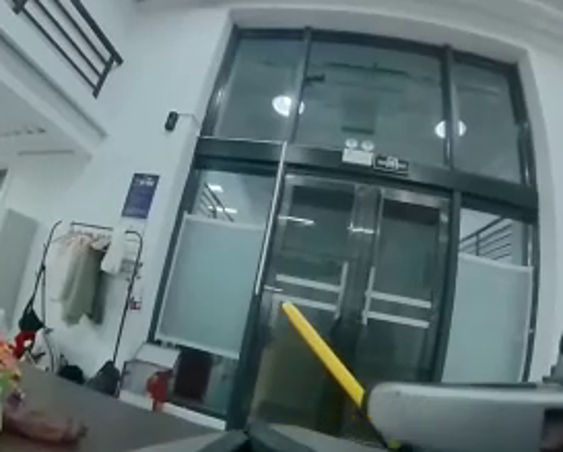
Compute the depth of the surface at [386, 100] in camera coordinates. A rough figure will do. About 344 centimetres
Who's farther from the camera here, the surface at [359, 102] or the surface at [500, 246]? The surface at [359, 102]
am i right that the surface at [351, 333] is further from camera than the surface at [168, 17] No
Depth to the surface at [281, 38], please. A rough figure will do. About 382 centimetres
What distance separates the surface at [182, 62] from the camera? A rough figure will do. About 332 centimetres
